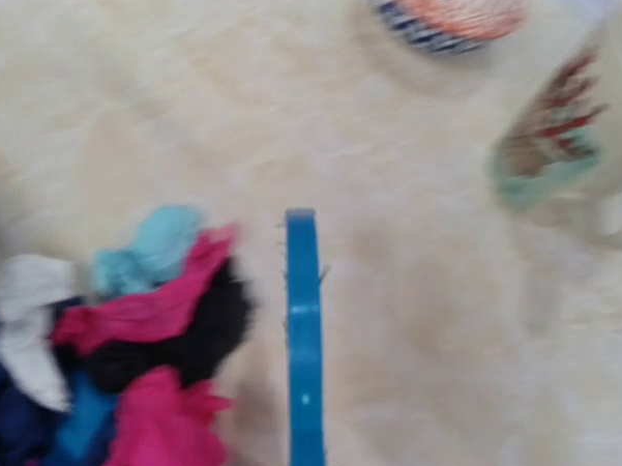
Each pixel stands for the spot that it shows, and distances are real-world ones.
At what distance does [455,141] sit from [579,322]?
0.489ft

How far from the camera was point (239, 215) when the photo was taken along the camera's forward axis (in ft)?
0.970

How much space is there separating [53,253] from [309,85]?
19.1 cm

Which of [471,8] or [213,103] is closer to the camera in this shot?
[213,103]

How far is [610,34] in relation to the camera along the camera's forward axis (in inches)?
9.15

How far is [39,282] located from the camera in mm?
236

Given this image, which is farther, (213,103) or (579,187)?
(213,103)

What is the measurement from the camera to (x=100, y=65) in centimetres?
30.8

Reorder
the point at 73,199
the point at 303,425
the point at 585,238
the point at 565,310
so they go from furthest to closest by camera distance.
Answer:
the point at 585,238, the point at 565,310, the point at 73,199, the point at 303,425

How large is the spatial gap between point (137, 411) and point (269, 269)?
10.8 centimetres

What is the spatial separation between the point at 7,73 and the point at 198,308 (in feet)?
0.633

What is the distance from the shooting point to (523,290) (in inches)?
12.89

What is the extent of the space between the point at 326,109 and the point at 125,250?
0.510 ft

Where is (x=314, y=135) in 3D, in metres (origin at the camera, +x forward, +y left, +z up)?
(0.328, -0.002, 0.061)

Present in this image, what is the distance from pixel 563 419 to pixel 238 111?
0.280m

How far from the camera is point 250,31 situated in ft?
1.134

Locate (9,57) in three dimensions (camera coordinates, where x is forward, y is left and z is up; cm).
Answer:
(29.4, 18.9, 11.0)

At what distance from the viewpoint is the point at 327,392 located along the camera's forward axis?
0.273 meters

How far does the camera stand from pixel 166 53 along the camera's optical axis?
0.323 m

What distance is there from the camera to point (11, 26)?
30.2 cm

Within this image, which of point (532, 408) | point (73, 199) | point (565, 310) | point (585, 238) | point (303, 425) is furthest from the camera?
point (585, 238)

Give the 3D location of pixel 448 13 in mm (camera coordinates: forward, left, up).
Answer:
(386, -107, 170)

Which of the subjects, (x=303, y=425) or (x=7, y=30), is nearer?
(x=303, y=425)
